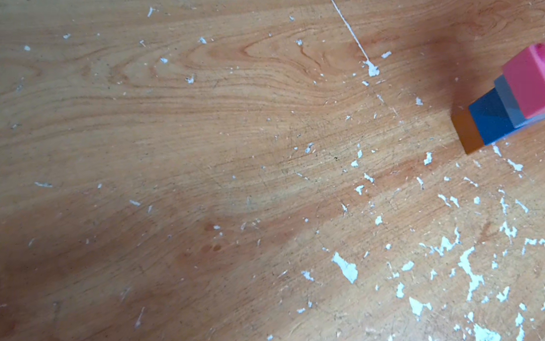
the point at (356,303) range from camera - 7.6 inches.
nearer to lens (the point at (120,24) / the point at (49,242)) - The point at (49,242).
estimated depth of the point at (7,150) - 7.3 inches.
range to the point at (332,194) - 8.3 inches.
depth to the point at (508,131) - 7.9 inches.
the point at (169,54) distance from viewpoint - 8.6 inches.
